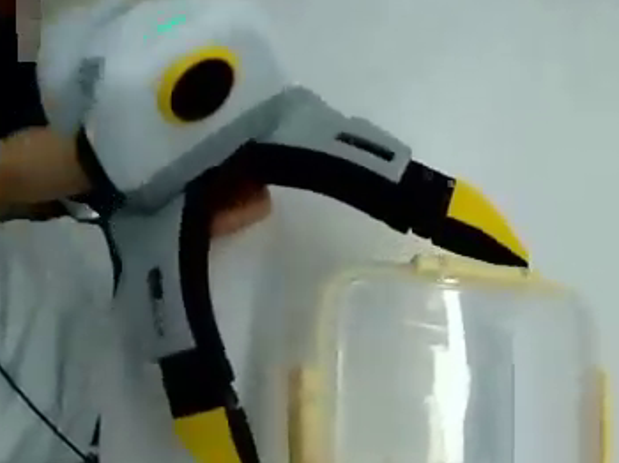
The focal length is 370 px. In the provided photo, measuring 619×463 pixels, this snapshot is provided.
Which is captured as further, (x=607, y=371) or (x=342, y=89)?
(x=342, y=89)

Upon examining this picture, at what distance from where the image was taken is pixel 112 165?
110 millimetres

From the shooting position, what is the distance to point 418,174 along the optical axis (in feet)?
0.502

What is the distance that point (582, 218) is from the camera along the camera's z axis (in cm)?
25.7

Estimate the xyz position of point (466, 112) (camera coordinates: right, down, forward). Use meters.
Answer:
(0.128, -0.110, 0.293)

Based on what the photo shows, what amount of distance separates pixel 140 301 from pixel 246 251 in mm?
99

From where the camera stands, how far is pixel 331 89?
29.0 cm

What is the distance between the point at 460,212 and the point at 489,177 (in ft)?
0.466

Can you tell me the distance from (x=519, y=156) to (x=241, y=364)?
0.269 metres

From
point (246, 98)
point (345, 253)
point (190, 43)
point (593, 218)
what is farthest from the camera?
point (593, 218)

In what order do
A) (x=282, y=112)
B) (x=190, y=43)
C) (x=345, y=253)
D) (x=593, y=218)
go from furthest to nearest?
(x=593, y=218) > (x=345, y=253) > (x=282, y=112) > (x=190, y=43)

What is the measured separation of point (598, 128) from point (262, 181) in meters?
0.379

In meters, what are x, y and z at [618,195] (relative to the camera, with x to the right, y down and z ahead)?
(0.296, -0.055, 0.276)

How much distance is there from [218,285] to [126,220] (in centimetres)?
8.8

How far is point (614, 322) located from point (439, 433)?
0.591 feet

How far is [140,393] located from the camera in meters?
0.185

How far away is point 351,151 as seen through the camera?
154 millimetres

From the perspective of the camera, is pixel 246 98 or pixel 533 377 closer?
pixel 246 98

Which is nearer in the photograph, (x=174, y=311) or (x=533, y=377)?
(x=174, y=311)

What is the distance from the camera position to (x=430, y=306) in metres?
0.215

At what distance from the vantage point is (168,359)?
0.401 ft

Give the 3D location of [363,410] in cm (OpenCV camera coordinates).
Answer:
(2.8, 9.9, 18.7)

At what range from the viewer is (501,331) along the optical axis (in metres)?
0.210
